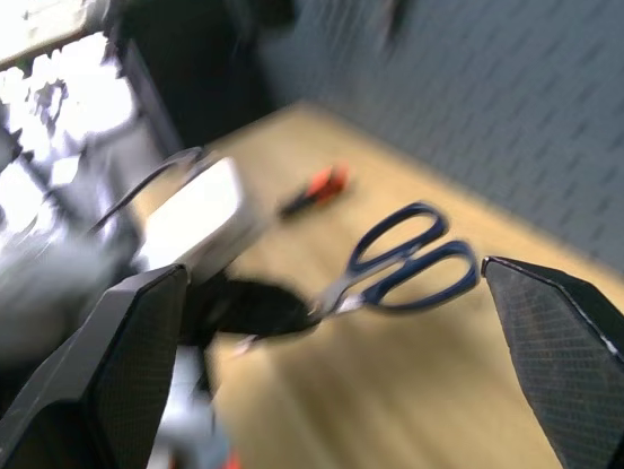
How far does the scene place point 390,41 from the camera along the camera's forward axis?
0.410 metres

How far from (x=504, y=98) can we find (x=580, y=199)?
88 millimetres

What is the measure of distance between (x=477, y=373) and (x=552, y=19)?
0.727ft

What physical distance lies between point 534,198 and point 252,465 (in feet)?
0.930

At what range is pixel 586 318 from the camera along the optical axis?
0.240ft

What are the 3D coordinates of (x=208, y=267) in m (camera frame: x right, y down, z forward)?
(-0.051, 0.016, 0.219)

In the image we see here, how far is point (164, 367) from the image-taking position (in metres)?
0.088

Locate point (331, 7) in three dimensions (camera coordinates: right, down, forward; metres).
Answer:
(0.020, -0.236, 0.466)

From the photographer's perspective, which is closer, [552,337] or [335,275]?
[552,337]

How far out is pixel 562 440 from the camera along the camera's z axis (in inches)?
3.11

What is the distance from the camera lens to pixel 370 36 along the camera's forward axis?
0.433m

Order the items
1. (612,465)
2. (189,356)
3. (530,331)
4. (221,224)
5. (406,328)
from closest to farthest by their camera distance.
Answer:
1. (612,465)
2. (530,331)
3. (221,224)
4. (189,356)
5. (406,328)

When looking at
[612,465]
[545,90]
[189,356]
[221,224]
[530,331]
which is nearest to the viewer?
[612,465]

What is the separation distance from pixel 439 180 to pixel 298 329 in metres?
0.244

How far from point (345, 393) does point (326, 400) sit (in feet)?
0.046

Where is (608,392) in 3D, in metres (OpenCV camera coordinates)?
(0.044, 0.023, 0.067)

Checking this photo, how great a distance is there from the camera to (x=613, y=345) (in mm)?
67

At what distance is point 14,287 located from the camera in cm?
19.9

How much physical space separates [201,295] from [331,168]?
31.3cm

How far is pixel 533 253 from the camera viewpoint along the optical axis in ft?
1.173

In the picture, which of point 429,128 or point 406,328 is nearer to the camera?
point 406,328

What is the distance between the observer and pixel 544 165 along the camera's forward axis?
0.328 metres
